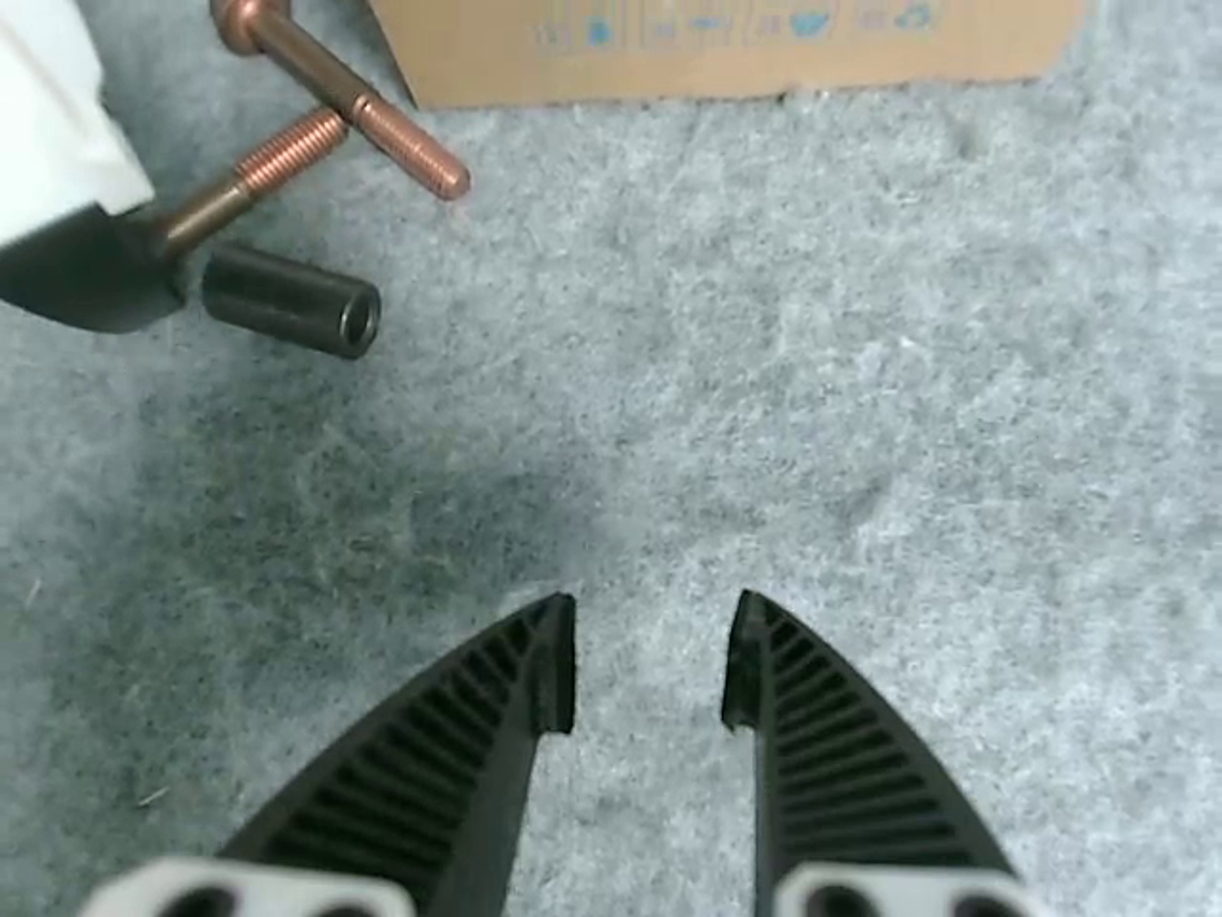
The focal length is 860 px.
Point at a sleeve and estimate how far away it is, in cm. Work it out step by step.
Pixel: (293, 298)
Opposite edges: (203, 274), (378, 327)
Size in pixels = √((378 - 203)² + (327 - 274)²) = 183 px
Real size ≈ 3.9 cm
Depth = focal length · real size / size in pixels = 860 · 3.9 / 183 = 18.3 cm
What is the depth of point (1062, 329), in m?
0.194
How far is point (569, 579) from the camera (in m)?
0.184
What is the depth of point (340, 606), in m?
0.185
